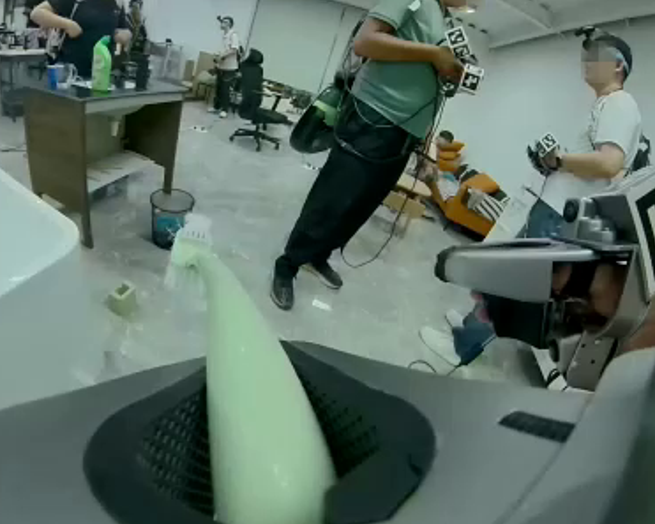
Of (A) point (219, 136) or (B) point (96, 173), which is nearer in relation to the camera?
(B) point (96, 173)

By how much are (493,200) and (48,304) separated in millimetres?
3509

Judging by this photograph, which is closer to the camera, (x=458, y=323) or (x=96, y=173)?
(x=96, y=173)

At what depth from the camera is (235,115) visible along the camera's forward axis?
3993 mm

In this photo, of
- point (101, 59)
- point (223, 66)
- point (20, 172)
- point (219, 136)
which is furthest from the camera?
point (223, 66)

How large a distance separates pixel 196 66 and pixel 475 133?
5265 millimetres

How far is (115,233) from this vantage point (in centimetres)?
111.3

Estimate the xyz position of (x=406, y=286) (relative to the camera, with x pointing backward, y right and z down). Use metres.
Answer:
(-1.885, 0.542, 0.173)

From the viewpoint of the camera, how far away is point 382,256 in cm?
205.6

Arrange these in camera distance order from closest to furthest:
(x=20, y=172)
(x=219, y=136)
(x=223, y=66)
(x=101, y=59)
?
(x=101, y=59) → (x=20, y=172) → (x=219, y=136) → (x=223, y=66)

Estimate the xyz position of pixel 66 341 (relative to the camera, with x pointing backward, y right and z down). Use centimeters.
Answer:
(-46.1, -61.8, 23.4)

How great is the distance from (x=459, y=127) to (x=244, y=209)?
401.4cm

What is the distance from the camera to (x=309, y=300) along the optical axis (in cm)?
141.7

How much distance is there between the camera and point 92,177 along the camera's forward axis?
3.372 feet

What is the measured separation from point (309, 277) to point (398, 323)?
1.847 ft

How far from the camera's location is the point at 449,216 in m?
2.947

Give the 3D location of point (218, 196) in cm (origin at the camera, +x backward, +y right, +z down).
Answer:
(-180.6, -79.7, -47.4)

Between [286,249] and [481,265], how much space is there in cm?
113.5

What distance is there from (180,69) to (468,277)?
19.812 ft

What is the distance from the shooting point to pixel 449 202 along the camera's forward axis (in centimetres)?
291.3

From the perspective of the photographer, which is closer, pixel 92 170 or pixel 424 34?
pixel 424 34

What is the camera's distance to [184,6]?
324.1 cm

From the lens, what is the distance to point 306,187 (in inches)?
100.32
